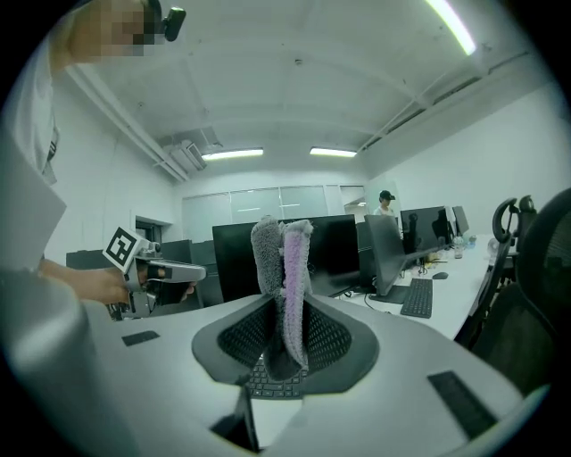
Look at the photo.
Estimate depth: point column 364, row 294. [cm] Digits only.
67.3

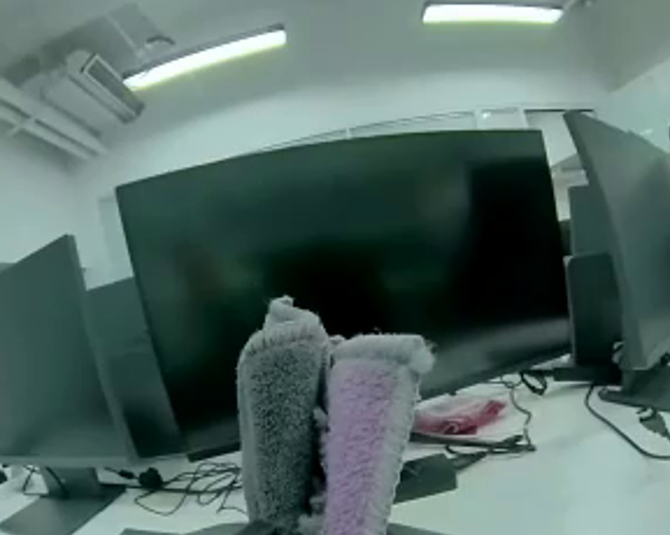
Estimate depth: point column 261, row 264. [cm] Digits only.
42.6

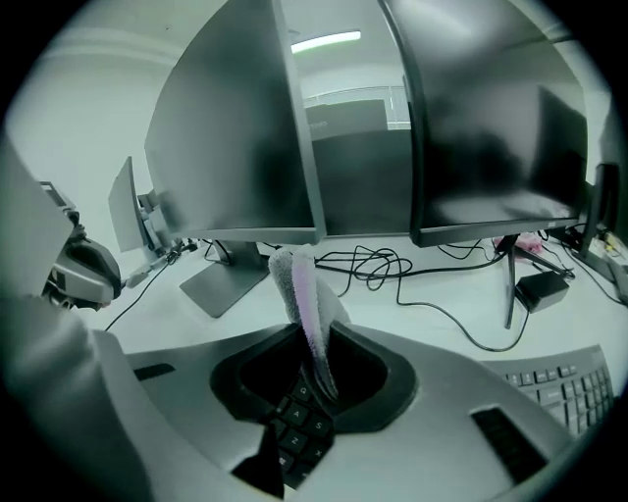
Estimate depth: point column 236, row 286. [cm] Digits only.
26.6

